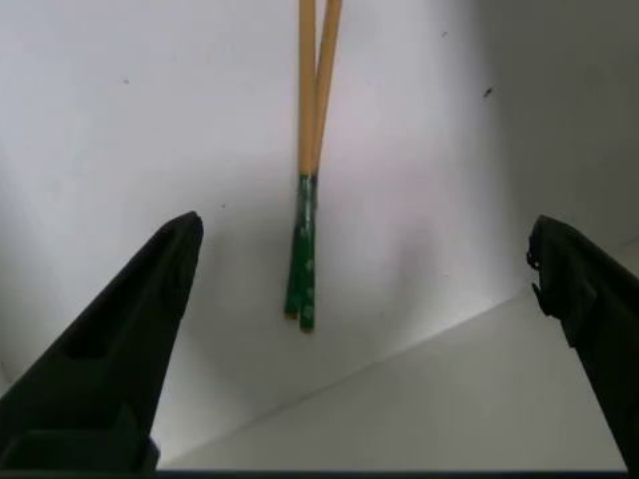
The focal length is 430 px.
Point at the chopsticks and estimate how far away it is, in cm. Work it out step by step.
Pixel: (310, 173)
Endpoints: (305, 332), (317, 59)
Apparent span = √((317 - 305)² + (332 - 59)²) = 273 px
Real span ≈ 13.3 cm
Distance = focal length · real span / apparent span = 430 · 13.3 / 273 = 20.9 cm
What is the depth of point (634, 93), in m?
0.271
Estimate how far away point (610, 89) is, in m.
0.264
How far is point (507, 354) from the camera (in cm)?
21.7
